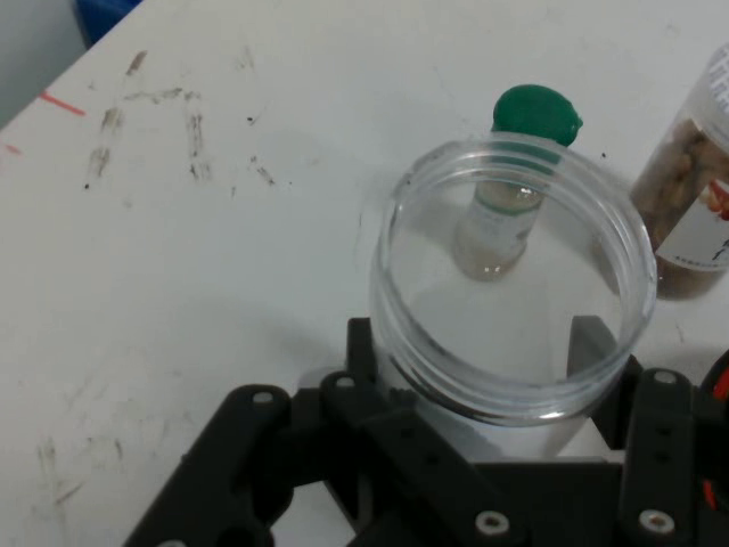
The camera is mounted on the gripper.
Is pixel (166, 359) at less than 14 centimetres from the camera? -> No.
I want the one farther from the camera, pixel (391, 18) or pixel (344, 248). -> pixel (391, 18)
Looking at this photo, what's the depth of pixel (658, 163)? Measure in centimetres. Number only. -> 32.5
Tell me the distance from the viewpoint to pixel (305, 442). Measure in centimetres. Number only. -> 13.8
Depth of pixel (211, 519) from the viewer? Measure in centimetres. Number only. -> 10.3
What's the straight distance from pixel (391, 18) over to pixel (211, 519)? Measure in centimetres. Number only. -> 42.6
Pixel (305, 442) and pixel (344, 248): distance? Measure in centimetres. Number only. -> 23.3
